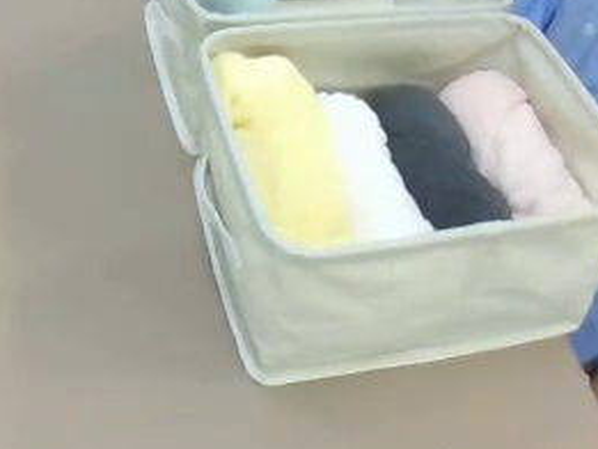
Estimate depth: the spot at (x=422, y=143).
I'd say 0.636 metres.
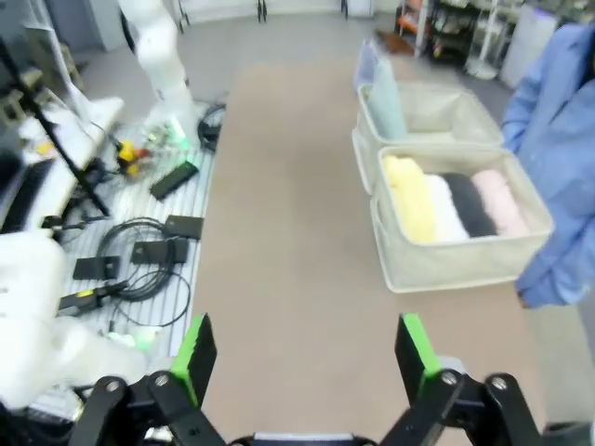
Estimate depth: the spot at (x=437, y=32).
I'd say 2.544 metres.
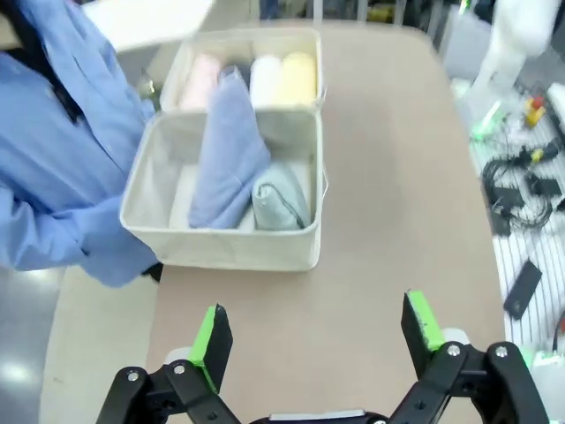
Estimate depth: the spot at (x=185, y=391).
I'd say 0.082 metres.
